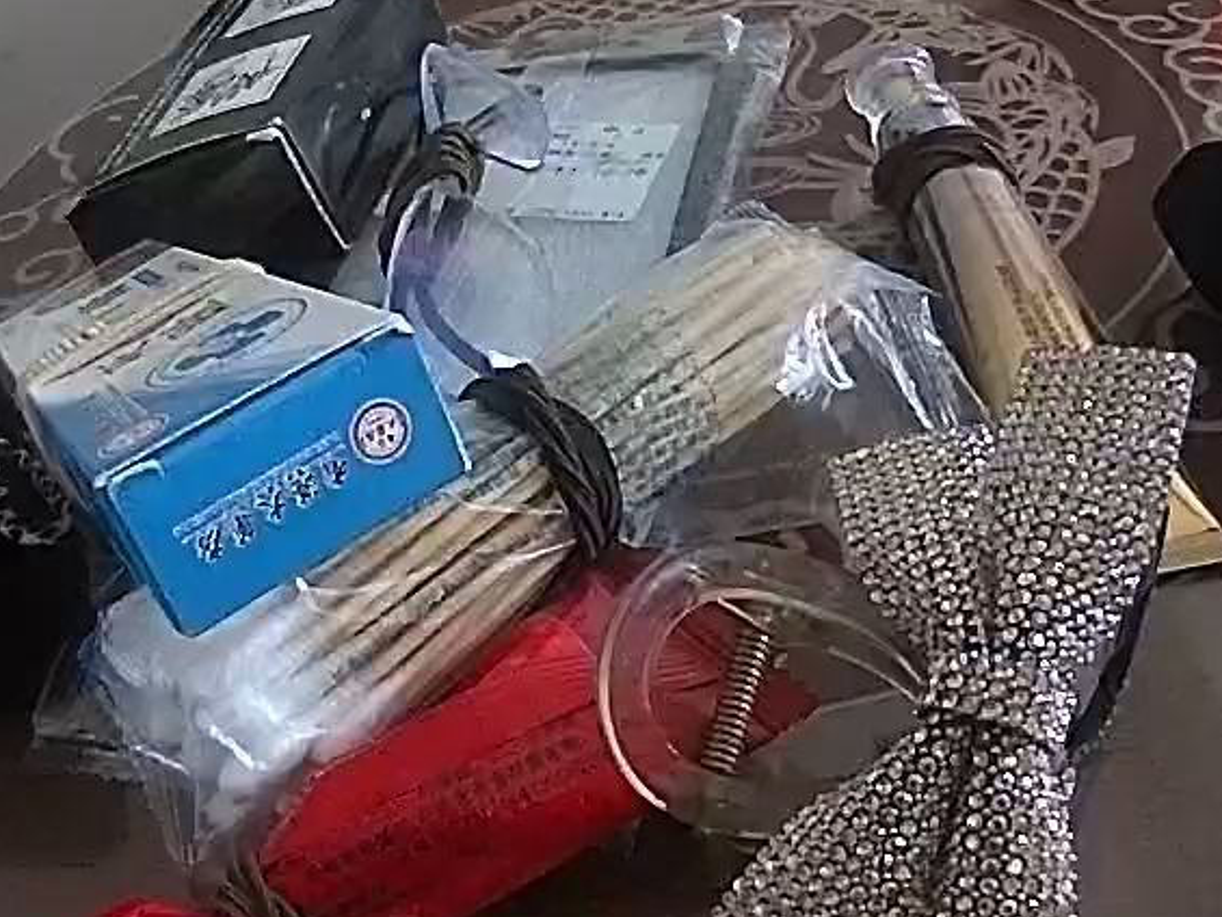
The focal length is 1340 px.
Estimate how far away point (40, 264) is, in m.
0.312
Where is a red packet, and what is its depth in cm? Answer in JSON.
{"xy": [444, 812], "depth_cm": 16.0}
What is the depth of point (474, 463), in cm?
18.2
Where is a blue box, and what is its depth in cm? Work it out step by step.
Pixel: (249, 444)
Opposite edges: (72, 492), (404, 323)
Apparent size = √((404 − 72)² + (492 − 323)²) = 373 px
Actual size ≈ 4.3 cm
Depth = focal length × actual size ÷ apparent size = 1340 × 4.3 ÷ 373 = 15.4 cm
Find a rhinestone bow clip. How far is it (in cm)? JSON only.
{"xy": [963, 747], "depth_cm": 12.7}
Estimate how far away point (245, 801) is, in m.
0.163
